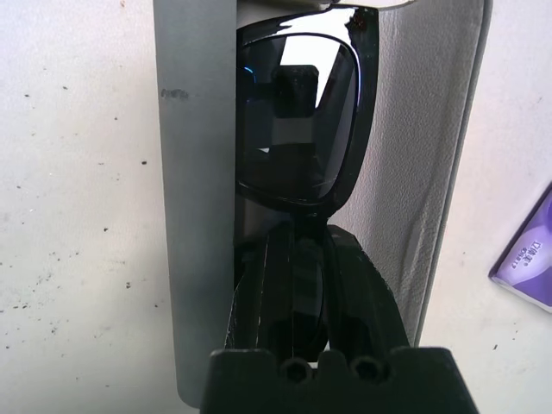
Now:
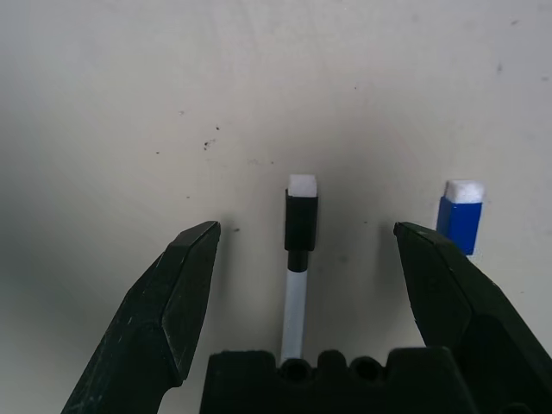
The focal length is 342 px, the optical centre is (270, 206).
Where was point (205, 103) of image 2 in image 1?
out of view
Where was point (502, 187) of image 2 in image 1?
out of view
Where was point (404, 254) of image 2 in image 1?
on the gripper
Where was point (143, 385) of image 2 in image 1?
on the gripper
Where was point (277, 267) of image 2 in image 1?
out of view
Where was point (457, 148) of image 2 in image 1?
out of view
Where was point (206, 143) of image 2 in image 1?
out of view
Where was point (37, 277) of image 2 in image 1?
out of view
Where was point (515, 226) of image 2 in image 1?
out of view
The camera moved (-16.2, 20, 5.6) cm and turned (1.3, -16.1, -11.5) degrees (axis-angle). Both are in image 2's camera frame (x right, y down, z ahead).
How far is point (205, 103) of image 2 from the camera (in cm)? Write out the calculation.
In image 1: out of view, so can't triangulate
Depth by eye ≈ 13.7 cm
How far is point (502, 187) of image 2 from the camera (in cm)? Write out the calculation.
In image 1: out of view, so can't triangulate
Depth by eye ≈ 14.8 cm
